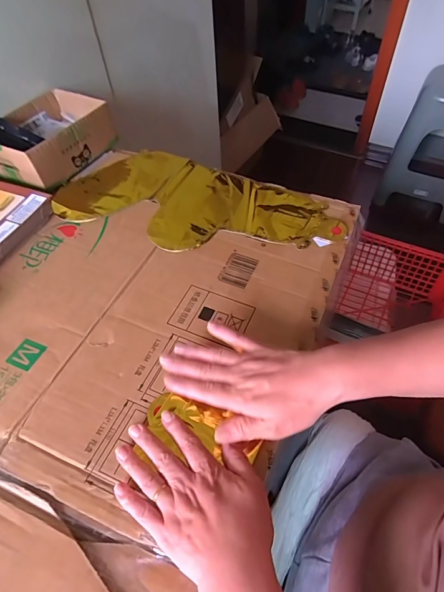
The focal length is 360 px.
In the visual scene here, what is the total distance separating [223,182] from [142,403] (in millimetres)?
380

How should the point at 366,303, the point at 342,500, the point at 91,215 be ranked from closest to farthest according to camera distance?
the point at 342,500
the point at 91,215
the point at 366,303

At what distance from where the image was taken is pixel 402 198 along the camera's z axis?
1832 millimetres

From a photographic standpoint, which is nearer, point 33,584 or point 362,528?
point 33,584

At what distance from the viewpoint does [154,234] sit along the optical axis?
0.53 m

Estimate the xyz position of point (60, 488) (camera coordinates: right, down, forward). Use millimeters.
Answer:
(-148, 178, 330)

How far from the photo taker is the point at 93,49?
0.76 m

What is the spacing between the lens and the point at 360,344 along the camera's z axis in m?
0.34

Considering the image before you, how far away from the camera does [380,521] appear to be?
1.133ft

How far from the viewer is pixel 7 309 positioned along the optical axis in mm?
465

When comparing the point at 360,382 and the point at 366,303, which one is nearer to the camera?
the point at 360,382

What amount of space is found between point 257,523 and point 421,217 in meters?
2.07

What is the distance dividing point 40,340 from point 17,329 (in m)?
0.04

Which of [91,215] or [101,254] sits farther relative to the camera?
[91,215]

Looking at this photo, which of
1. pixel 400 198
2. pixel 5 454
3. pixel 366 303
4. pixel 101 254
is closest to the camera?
pixel 5 454

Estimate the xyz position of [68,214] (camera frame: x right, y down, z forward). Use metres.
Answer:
(-0.236, -0.126, 0.575)

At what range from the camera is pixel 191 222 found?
531 millimetres

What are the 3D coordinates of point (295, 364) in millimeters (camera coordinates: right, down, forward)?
(69, 65, 330)

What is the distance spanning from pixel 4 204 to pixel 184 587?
21.59 inches

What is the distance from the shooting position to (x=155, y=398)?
37.8 cm

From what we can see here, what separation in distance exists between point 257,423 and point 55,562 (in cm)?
20.1

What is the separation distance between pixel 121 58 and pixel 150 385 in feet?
3.19

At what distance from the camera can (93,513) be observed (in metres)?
0.32
